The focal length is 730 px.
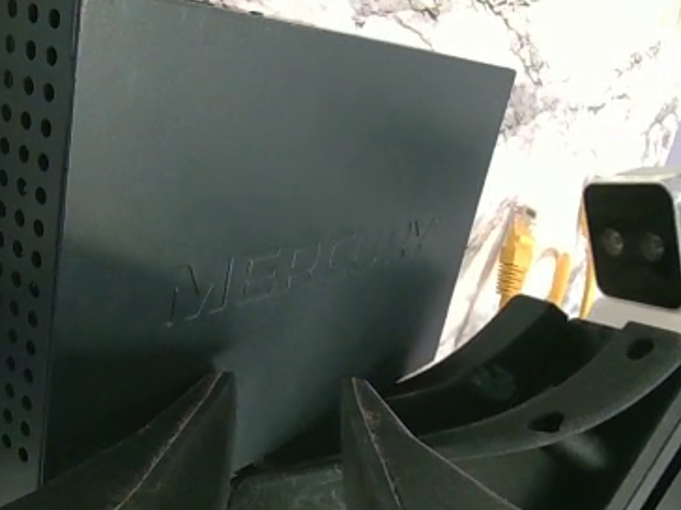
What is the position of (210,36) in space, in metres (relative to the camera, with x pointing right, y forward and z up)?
(-0.021, 0.117, 0.034)

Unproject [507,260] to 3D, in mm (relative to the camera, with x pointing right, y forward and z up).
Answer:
(78, 348, -3)

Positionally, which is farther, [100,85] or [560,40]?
[560,40]

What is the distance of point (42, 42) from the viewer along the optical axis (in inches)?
3.95

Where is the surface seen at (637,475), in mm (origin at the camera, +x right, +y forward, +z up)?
(74, 184, -55)

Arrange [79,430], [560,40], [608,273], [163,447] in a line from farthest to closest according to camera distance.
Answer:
[560,40] > [608,273] > [79,430] > [163,447]

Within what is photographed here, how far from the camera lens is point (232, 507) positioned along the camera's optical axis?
0.169m

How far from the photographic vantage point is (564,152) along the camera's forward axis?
0.385m

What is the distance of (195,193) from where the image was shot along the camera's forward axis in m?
0.125

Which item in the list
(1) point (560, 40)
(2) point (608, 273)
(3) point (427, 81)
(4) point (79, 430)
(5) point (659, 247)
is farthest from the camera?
(1) point (560, 40)

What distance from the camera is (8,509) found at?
7.3cm

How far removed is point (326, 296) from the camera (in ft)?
0.570

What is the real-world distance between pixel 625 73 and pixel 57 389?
401 millimetres

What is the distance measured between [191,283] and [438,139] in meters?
0.090

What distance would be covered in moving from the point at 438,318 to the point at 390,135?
86 mm

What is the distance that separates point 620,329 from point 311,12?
12.5 cm

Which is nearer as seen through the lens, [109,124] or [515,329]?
[109,124]

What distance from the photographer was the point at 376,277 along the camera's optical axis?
194 mm

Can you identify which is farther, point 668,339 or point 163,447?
point 668,339

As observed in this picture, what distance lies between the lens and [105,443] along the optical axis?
12.6cm

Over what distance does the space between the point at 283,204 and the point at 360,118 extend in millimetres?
28

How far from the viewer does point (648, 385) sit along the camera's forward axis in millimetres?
182

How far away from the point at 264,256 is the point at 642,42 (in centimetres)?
37.2
